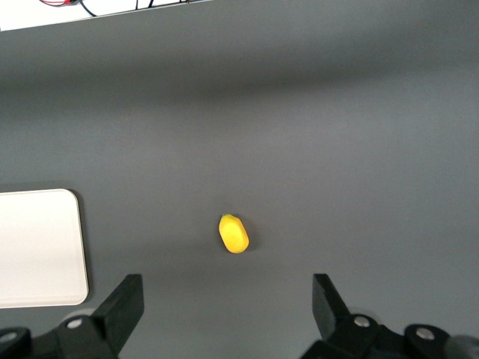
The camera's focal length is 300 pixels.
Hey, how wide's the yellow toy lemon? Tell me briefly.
A grasp on the yellow toy lemon requires a jaw opening of about 4.6 centimetres.
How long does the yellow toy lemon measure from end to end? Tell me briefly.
Lengthwise, the yellow toy lemon comes in at around 7.7 centimetres.
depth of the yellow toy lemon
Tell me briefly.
The distance between the lens and the yellow toy lemon is 54.6 centimetres.
